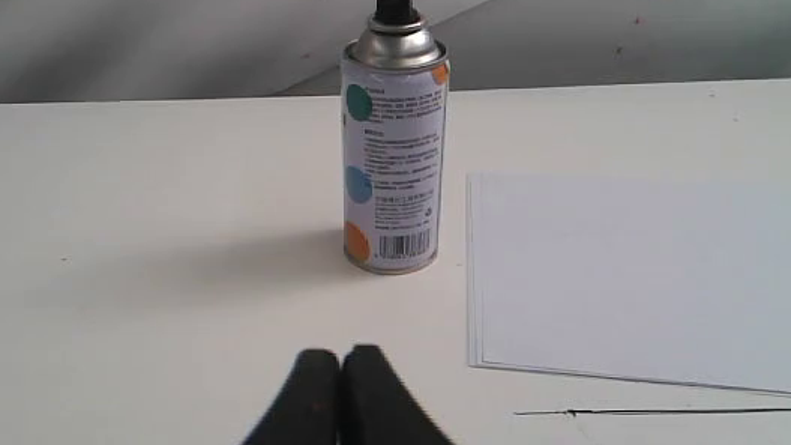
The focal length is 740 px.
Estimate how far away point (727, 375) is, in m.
0.377
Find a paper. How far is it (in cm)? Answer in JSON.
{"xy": [644, 280], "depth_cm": 44.4}
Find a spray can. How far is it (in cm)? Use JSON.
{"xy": [393, 158], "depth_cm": 41.0}
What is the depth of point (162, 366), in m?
0.394
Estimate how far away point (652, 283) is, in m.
0.441
